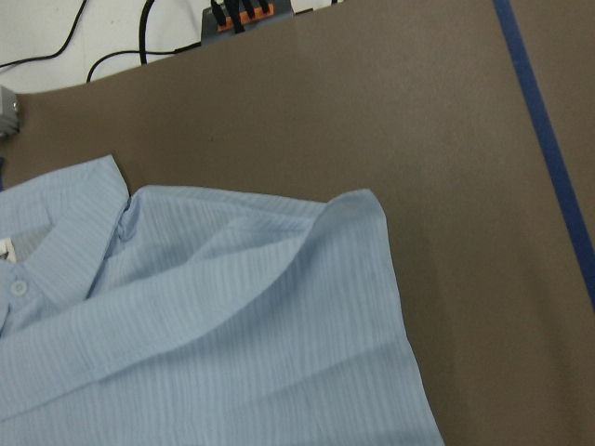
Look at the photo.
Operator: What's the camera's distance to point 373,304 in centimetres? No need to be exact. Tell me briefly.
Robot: The depth is 25 cm.
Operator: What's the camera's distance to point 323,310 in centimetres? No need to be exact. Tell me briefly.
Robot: The depth is 27 cm.
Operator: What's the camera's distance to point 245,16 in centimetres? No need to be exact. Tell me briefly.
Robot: The depth is 42 cm.
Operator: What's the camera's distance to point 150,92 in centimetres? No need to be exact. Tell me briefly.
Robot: The depth is 33 cm.
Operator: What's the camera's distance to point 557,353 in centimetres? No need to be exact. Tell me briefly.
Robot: The depth is 24 cm.
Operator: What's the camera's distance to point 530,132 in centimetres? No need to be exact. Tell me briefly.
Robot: The depth is 27 cm.
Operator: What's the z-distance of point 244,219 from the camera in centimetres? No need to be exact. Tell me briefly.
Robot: Roughly 29 cm.
